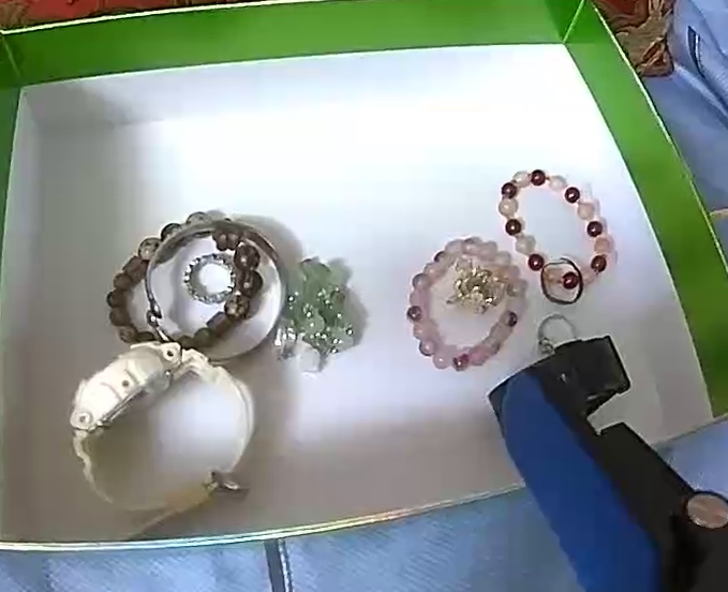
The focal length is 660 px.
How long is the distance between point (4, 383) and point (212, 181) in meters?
0.134

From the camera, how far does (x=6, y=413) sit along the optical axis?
0.212 m

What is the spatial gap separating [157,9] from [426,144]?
14.4 centimetres

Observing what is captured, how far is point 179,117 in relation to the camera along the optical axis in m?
0.300

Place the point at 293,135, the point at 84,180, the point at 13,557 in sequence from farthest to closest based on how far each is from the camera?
the point at 293,135
the point at 84,180
the point at 13,557

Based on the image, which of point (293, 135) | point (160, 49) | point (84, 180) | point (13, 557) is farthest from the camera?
point (293, 135)

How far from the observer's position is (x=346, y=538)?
0.243 meters

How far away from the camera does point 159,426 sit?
0.247 metres

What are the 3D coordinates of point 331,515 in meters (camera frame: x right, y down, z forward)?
(-0.010, 0.085, 0.245)

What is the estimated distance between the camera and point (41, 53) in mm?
243

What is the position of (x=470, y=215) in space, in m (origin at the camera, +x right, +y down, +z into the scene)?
(0.050, -0.037, 0.306)

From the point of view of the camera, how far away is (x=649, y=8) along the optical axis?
0.996ft

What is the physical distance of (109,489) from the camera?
21.9 cm

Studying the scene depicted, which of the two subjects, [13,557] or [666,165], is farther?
[666,165]

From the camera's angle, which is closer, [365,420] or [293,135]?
[365,420]

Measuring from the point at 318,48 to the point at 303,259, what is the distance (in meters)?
0.095

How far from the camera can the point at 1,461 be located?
0.199m

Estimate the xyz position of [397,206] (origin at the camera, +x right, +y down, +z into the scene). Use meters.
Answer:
(0.016, -0.041, 0.303)

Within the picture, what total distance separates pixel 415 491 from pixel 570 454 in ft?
0.547

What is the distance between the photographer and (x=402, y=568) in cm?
24.1

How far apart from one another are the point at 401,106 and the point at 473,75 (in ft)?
0.132

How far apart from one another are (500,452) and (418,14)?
0.627ft

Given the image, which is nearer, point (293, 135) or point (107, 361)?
point (107, 361)
